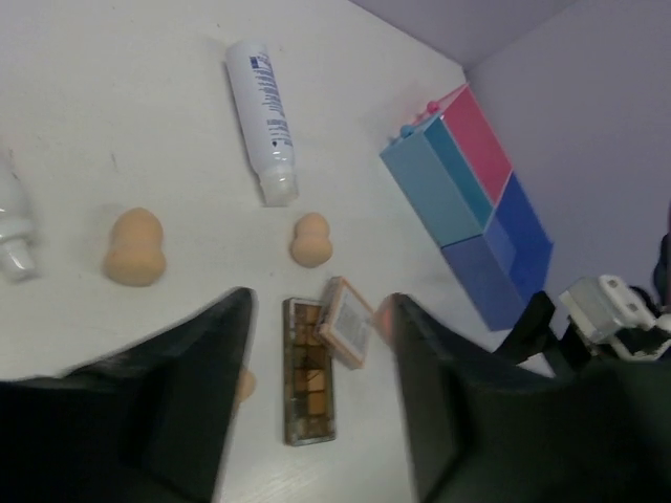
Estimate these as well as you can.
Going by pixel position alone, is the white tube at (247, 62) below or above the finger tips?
Above
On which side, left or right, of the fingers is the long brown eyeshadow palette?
Left
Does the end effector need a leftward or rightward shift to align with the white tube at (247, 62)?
Left
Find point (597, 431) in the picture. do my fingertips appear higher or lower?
Higher
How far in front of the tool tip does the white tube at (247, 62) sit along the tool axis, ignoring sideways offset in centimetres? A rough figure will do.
Roughly 31 cm
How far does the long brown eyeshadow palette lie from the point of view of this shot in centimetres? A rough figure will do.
Roughly 38 cm
